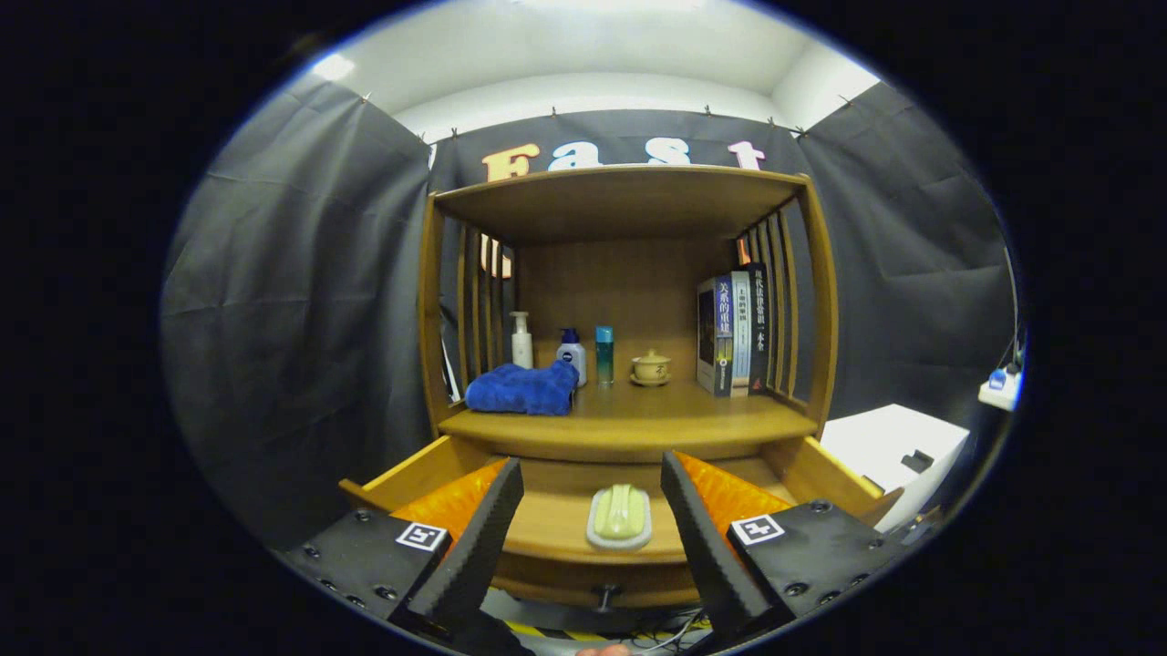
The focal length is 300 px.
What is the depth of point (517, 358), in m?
0.679
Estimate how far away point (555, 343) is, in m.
0.766
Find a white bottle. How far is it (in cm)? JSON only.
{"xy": [521, 340], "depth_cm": 67.6}
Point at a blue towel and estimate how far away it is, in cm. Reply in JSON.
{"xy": [512, 388], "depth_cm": 45.9}
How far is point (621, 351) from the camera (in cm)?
73.6
